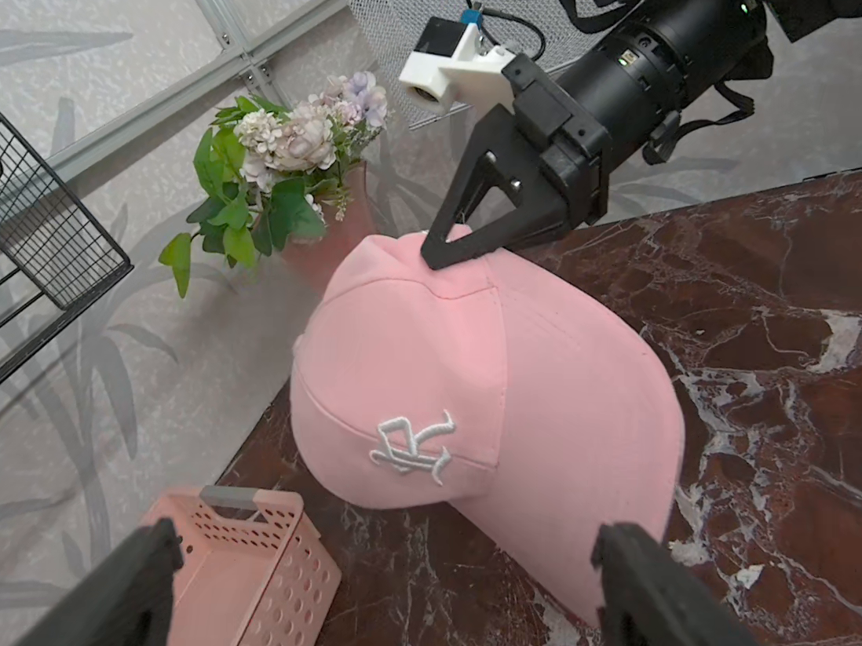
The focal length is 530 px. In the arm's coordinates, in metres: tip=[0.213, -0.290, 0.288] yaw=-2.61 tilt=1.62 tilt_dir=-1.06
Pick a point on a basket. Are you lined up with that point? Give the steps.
Basket: at (253, 645)
Going straight down, the gripper lands: below the image
Offset right in the image ≈ -0.221 m
Offset up in the image ≈ 0.165 m
Image right, in the arm's axes = (cos(yaw), sin(yaw)) = (cos(-2.61), sin(-2.61)) = (-0.862, -0.507)
Image up, in the arm's axes = (-sin(yaw), cos(yaw)) = (0.507, -0.862)
Move = offset right × image right + offset up × image up = -0.221 × (-0.862, -0.507) + 0.165 × (0.507, -0.862) = (0.274, -0.030) m
New position = tip + move = (0.213, -0.290) + (0.274, -0.030) = (0.487, -0.320) m
Distance to move = √(0.274² + (-0.030)²) = 0.276 m
Lined up (within 0.02 m)? 0.276 ≥ 0.02, so no
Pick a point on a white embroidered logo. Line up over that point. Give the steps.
White embroidered logo: at (405, 459)
Going straight down, the gripper lands: below the image
Offset right in the image ≈ -0.033 m
Offset up in the image ≈ 0.108 m
Image right, in the arm's axes = (cos(yaw), sin(yaw)) = (cos(-2.61), sin(-2.61)) = (-0.862, -0.507)
Image up, in the arm's axes = (-sin(yaw), cos(yaw)) = (0.507, -0.862)
Move = offset right × image right + offset up × image up = -0.033 × (-0.862, -0.507) + 0.108 × (0.507, -0.862) = (0.083, -0.076) m
New position = tip + move = (0.213, -0.290) + (0.083, -0.076) = (0.296, -0.366) m
Distance to move = √(0.083² + (-0.076)²) = 0.113 m
Lined up to begin with (within 0.02 m)? 0.113 ≥ 0.02, so no
